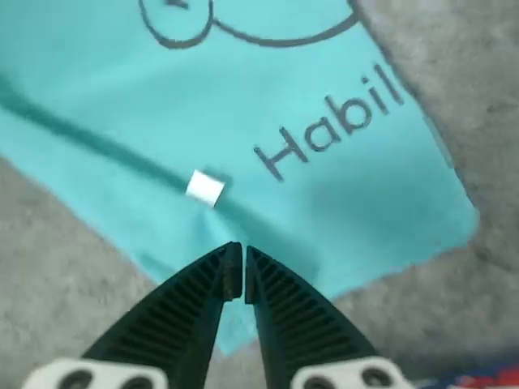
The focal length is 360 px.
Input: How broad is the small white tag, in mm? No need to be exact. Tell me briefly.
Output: 16 millimetres wide.
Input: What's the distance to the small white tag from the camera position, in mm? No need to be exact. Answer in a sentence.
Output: Its depth is about 167 millimetres.
